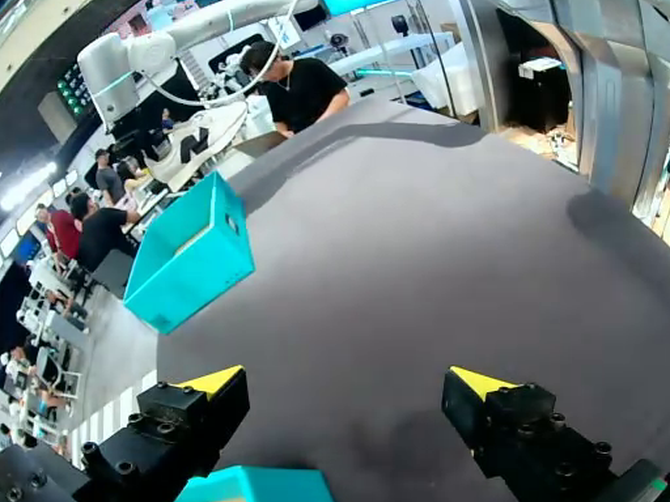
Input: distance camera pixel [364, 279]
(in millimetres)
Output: 435 millimetres
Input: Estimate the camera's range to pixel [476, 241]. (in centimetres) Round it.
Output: 39 centimetres
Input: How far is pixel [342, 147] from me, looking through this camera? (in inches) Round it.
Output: 31 inches
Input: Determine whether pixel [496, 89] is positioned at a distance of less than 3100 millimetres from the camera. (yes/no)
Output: yes
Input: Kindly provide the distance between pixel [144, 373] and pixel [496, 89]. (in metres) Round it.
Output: 3.48 metres
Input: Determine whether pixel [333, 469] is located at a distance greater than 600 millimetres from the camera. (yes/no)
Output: no
